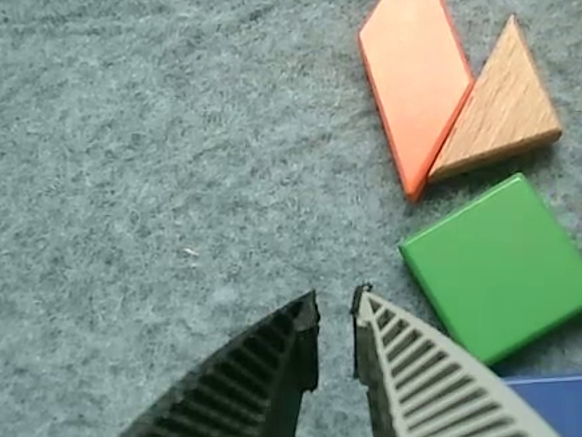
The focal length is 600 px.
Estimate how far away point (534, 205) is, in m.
0.14
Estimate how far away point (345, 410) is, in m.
0.15
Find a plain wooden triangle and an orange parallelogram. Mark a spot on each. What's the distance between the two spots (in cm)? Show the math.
Plain wooden triangle: at (506, 118), depth: about 14.9 cm
Orange parallelogram: at (414, 60), depth: about 15.8 cm
Difference across the image: about 2.7 cm
Depth difference = 15.8 - 14.9 = 0.9 cm
Total distance = sqrt(difference across the image^2 + depth difference^2) = sqrt(2.7^2 + 0.9^2) = 2.8 cm
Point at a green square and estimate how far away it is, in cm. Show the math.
Position in the image: (503, 275)
Opposite edges: (435, 310), (565, 232)
Apparent size = sqrt((565 - 435)^2 + (310 - 232)^2) = 152 px
Physical size: about 3.5 cm
Distance = focal length * physical size / apparent size = 600 * 3.5 / 152 = 13.8 cm
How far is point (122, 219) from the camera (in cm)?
17.4
